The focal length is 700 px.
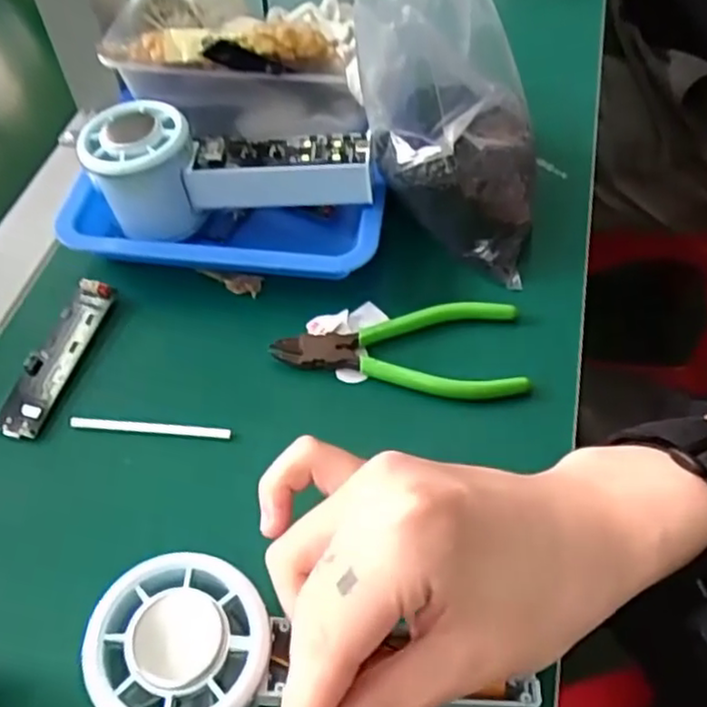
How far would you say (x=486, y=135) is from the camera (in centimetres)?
36.5

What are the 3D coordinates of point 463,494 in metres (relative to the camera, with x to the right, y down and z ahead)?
(0.033, 0.042, 0.207)

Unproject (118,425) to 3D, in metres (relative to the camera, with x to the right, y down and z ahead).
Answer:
(-0.112, 0.034, 0.333)

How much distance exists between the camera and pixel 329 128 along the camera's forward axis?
1.389 ft

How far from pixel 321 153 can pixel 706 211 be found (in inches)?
21.00

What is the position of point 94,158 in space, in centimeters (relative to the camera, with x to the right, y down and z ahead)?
(-13.0, -9.8, 35.2)

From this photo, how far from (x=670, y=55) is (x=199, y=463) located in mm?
624

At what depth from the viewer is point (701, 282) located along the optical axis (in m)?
0.900

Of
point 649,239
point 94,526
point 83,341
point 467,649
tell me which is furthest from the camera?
point 649,239

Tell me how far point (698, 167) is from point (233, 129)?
1.625 feet

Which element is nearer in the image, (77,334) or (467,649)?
(467,649)

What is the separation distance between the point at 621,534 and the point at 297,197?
0.783ft

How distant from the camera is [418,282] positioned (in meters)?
0.382

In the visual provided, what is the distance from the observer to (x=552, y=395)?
0.348 m

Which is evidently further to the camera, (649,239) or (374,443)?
(649,239)

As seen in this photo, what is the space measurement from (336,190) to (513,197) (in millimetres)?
95

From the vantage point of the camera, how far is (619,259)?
2.861 feet

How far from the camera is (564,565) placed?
8.38 inches

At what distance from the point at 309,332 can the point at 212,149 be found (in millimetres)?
108

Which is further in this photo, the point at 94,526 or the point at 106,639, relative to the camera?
the point at 94,526

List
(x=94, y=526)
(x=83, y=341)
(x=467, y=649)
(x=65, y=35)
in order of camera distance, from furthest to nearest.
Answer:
(x=65, y=35)
(x=83, y=341)
(x=94, y=526)
(x=467, y=649)

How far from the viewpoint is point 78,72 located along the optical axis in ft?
1.462

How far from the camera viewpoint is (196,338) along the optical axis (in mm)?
372
